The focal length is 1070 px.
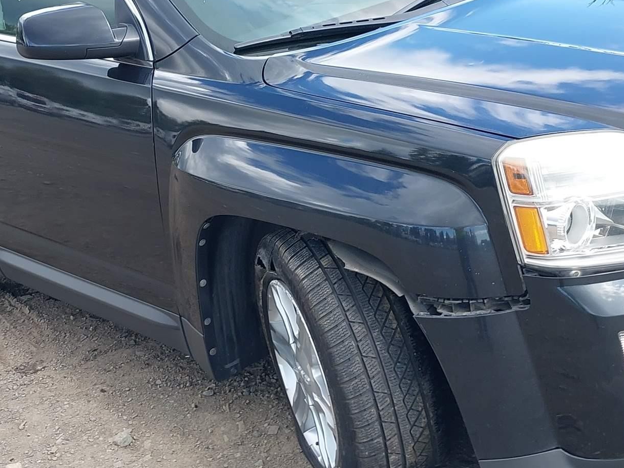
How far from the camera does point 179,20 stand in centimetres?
331

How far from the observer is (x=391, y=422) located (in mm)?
2962

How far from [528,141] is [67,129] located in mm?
1775

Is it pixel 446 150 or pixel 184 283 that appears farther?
pixel 184 283

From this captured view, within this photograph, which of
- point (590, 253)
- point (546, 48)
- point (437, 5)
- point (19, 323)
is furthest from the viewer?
point (19, 323)

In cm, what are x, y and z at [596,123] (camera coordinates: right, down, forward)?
(68, -27, 260)

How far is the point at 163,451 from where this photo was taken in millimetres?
3705

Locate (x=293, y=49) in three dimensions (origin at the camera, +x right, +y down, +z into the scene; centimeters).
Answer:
(-6, -56, 324)

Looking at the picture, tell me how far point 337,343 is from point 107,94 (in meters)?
1.19

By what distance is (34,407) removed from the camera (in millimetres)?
4109

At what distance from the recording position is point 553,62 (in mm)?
2922

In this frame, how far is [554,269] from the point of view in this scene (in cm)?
255

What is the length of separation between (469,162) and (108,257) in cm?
163

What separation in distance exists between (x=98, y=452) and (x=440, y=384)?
1.38 metres

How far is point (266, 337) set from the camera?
3.41 meters

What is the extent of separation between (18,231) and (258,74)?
61.5 inches

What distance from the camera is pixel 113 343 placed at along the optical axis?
4573 mm

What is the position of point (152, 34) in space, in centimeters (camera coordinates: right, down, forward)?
(-51, -63, 333)

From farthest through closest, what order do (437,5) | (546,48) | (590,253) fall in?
(437,5) → (546,48) → (590,253)

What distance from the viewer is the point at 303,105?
2920 mm

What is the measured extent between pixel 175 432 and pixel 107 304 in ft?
1.72

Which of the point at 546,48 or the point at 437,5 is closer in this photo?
the point at 546,48

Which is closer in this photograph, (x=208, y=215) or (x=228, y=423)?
(x=208, y=215)
